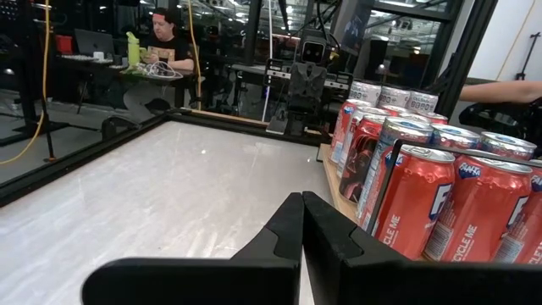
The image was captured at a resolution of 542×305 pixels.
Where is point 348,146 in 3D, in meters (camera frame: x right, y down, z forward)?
(0.118, -0.014, 0.431)

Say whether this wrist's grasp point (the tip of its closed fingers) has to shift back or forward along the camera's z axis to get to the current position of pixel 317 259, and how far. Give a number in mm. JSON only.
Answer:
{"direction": "back", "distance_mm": 31}

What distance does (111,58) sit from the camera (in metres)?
2.19

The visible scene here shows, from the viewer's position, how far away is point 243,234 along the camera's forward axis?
1.212 ft

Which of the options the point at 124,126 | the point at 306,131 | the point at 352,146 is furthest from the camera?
the point at 306,131

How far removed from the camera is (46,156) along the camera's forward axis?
214.6cm

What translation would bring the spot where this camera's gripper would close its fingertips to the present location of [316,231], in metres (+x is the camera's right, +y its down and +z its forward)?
(0.002, 0.003, -0.032)

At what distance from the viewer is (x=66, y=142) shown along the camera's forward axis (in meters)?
2.49

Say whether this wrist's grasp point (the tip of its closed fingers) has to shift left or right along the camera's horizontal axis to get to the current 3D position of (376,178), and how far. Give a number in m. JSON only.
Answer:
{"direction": "right", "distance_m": 0.101}

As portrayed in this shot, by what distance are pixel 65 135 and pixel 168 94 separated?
1.05 meters

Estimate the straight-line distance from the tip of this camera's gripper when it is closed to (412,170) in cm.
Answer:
17.1

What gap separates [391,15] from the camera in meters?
3.35

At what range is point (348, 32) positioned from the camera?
108.4cm

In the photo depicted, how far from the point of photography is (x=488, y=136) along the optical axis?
0.32 meters

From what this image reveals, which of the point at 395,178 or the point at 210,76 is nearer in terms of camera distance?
the point at 395,178

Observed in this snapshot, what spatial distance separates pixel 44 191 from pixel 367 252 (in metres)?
0.47

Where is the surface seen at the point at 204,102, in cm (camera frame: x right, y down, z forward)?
(-74.9, -56.8, 298.1)

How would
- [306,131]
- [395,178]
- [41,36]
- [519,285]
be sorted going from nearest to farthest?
[519,285] → [395,178] → [306,131] → [41,36]

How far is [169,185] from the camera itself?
45.3cm

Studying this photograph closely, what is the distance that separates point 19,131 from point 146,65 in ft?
4.66

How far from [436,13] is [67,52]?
13.001 ft

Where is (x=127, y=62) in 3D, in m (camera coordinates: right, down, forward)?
(-1.159, -0.738, 2.161)

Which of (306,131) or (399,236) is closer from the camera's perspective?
(399,236)

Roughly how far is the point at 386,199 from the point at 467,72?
1.946 feet

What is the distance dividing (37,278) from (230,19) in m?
3.41

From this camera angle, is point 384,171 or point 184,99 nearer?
point 384,171

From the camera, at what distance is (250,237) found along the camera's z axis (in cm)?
36.6
